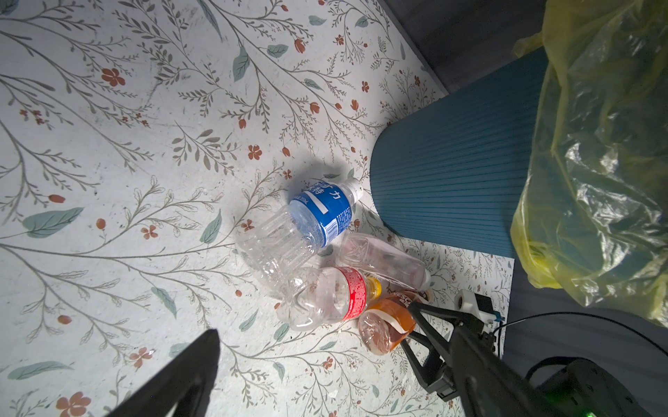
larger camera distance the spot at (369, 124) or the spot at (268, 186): spot at (369, 124)
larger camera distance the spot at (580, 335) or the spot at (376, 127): spot at (580, 335)
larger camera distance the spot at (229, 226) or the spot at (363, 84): spot at (363, 84)
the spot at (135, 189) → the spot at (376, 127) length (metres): 0.33
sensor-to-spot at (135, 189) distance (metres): 0.21
